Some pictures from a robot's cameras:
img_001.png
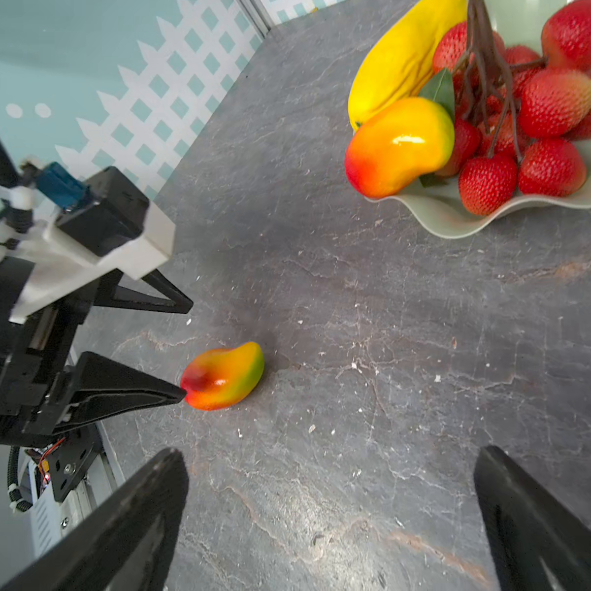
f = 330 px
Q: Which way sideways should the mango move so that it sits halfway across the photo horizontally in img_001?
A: left
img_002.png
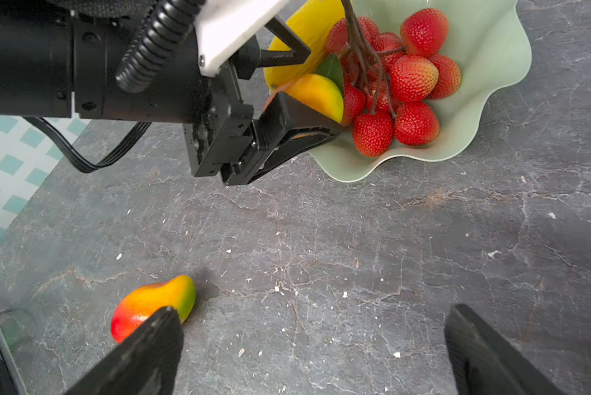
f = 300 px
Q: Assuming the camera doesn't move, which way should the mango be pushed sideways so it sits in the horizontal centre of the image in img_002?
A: right
